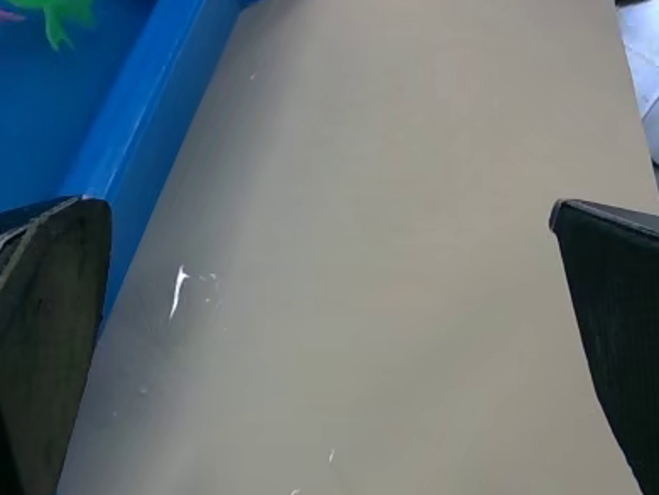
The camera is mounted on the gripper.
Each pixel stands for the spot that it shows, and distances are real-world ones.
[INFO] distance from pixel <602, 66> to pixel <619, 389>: 29.0 centimeters.
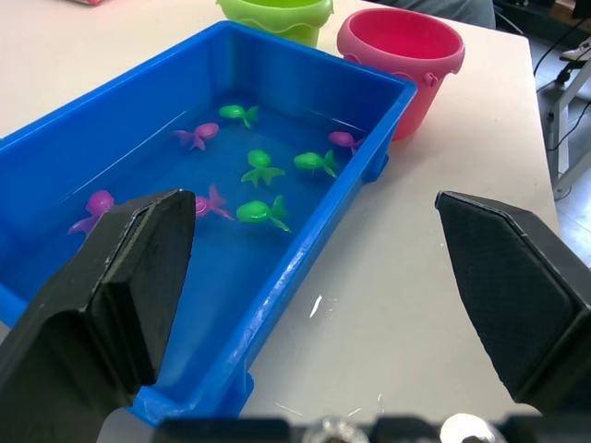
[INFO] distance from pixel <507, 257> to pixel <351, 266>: 21.9 centimeters.
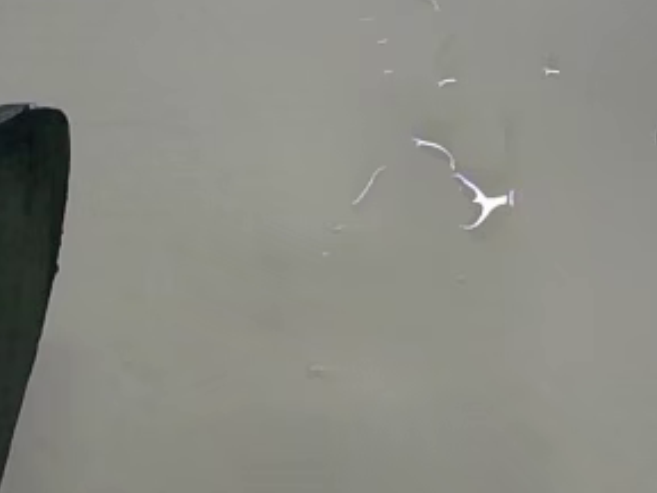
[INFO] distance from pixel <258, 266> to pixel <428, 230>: 3.4 centimeters.
